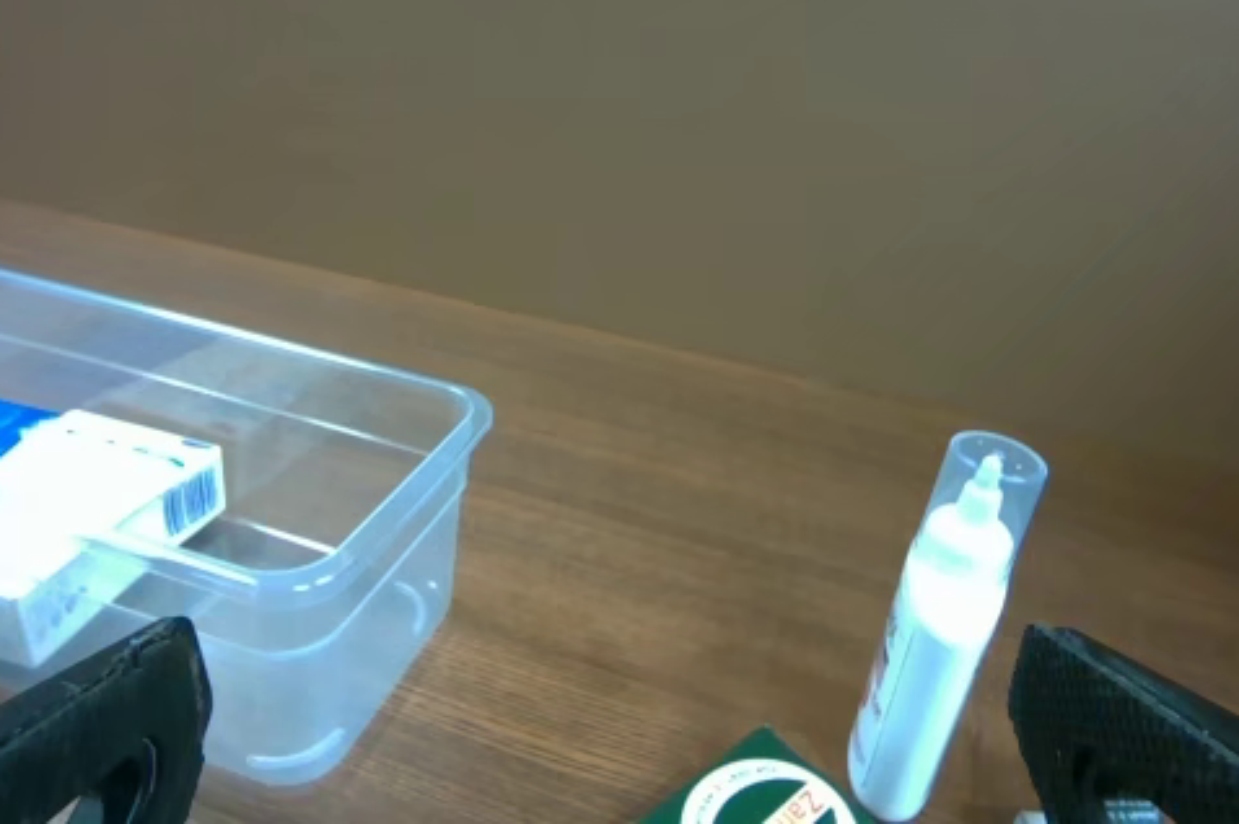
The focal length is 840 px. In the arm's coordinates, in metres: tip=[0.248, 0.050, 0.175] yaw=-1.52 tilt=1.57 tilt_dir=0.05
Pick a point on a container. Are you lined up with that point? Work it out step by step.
Container: pixel (371, 389)
Where the gripper would land if lowered straight down: below the picture
Offset right in the picture ~ -0.096 m
Offset up in the picture ~ 0.233 m
Picture right, in the arm's axes = (cos(yaw), sin(yaw)) = (cos(-1.52), sin(-1.52)) = (0.051, -0.999)
Picture up, in the arm's axes = (-sin(yaw), cos(yaw)) = (0.999, 0.051)
Move = offset right * picture right + offset up * picture up = -0.096 * (0.051, -0.999) + 0.233 * (0.999, 0.051) = (0.228, 0.108) m
Target = tip + move = (0.248, 0.050) + (0.228, 0.108) = (0.476, 0.158) m
Length of the move = sqrt(0.228**2 + 0.108**2) = 0.252 m
Lined up (within 0.02 m)? 0.252 >= 0.02, so no
